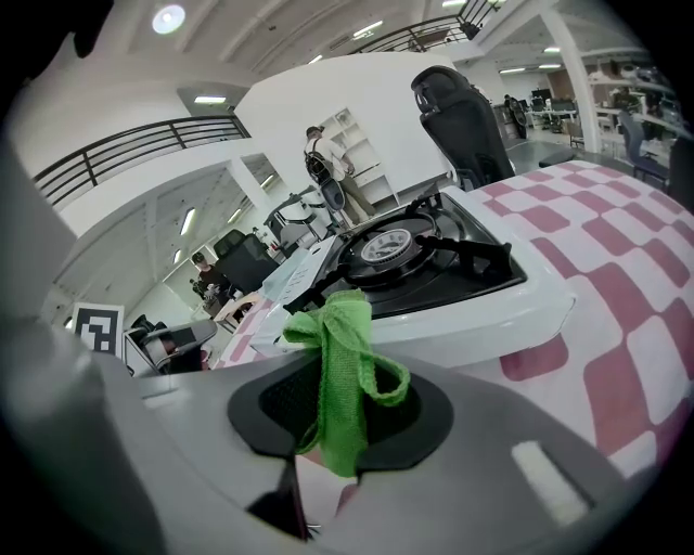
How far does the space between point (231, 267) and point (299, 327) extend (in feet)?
5.59

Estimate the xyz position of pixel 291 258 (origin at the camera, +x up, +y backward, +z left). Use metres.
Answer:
(0.046, -0.603, 0.208)

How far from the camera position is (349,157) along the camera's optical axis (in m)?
2.58

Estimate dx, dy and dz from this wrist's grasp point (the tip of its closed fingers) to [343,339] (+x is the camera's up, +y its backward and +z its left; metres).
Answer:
(0.015, 0.020, -0.006)

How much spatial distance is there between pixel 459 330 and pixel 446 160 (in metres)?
3.34

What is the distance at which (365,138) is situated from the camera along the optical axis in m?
2.32

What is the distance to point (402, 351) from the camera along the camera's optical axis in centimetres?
10.1

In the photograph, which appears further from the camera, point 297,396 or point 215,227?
point 215,227

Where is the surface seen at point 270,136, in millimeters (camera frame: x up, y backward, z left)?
(2720, -2574, 1520)

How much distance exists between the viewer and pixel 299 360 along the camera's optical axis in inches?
3.14

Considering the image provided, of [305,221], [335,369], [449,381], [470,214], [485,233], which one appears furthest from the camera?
[305,221]

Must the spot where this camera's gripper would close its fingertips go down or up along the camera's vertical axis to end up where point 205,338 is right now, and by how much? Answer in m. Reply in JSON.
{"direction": "down", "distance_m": 0.040}

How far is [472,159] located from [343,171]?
1.82 metres

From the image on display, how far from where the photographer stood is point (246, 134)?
2648mm

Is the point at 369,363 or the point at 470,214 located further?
the point at 470,214

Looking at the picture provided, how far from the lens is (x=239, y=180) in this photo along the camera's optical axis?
2.47 metres

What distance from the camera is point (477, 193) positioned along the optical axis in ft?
1.05

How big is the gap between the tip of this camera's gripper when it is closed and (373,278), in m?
0.07

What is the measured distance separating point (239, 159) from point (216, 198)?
6.665 ft

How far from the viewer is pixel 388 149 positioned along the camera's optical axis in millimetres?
2357

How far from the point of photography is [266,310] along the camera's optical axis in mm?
450

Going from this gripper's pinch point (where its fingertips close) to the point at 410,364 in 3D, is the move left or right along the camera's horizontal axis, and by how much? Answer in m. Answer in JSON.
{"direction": "right", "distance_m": 0.041}

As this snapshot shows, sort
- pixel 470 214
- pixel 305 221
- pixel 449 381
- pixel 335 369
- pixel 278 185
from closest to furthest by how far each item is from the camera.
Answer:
pixel 449 381
pixel 335 369
pixel 470 214
pixel 305 221
pixel 278 185

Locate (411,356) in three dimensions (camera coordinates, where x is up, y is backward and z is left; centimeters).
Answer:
(-5.9, -10.0, -4.5)

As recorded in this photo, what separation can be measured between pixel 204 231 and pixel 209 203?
1.59 meters

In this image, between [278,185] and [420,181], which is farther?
[278,185]

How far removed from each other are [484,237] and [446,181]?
308.9cm
